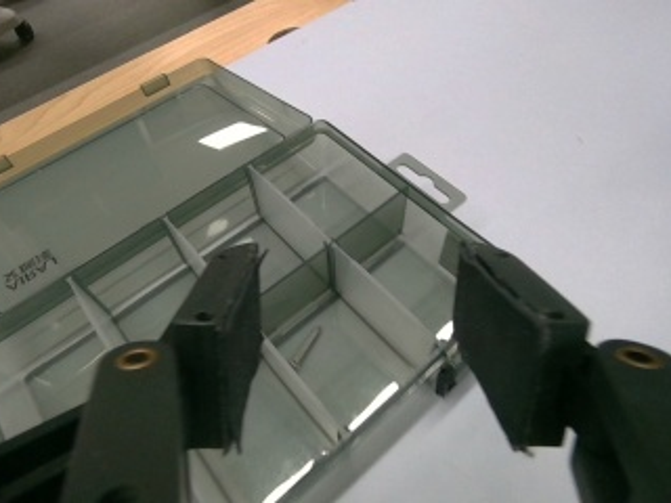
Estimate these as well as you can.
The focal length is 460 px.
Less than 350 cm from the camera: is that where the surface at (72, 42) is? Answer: Yep.
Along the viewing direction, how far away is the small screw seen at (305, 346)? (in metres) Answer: I'd say 0.213 m.
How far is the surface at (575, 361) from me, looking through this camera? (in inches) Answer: Maybe 2.9 in.
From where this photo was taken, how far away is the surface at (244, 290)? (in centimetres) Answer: 8.8 cm, roughly.
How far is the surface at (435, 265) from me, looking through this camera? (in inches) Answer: Looks like 9.2 in.
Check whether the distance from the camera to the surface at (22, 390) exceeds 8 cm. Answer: Yep.
